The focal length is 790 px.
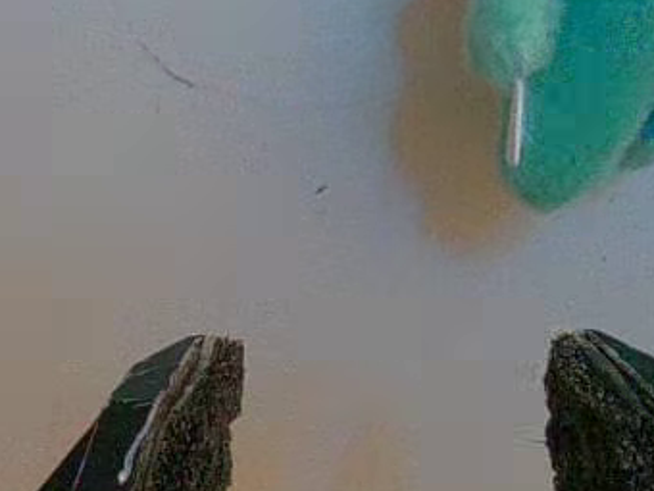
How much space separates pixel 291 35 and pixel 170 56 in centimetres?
2.7

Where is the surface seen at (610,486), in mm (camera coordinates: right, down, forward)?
(32, 27, 88)

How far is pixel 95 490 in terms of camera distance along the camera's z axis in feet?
0.249

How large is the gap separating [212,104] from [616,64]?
0.086m

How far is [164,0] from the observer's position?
0.172 m

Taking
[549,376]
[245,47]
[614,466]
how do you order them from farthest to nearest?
[245,47]
[549,376]
[614,466]

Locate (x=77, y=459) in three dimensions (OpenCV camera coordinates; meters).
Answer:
(-0.026, 0.022, 0.080)

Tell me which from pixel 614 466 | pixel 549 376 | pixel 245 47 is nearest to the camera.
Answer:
pixel 614 466

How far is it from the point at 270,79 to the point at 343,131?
0.065 ft

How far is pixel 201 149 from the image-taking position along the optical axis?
17.6 cm

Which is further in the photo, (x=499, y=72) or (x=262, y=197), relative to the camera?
(x=262, y=197)

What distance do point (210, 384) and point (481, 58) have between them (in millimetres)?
71

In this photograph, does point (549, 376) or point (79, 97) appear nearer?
point (549, 376)

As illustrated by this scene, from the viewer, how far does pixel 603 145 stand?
13.3 centimetres

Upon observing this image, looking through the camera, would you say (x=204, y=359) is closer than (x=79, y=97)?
Yes

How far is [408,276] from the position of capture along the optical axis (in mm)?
172

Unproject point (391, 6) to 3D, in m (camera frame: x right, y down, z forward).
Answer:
(0.013, -0.050, 0.167)

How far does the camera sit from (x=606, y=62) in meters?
0.129

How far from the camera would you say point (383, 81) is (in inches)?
6.65

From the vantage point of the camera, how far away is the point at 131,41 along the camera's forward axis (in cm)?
17.4

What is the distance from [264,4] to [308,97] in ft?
0.072

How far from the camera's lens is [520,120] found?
13.4 cm

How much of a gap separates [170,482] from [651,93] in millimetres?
98
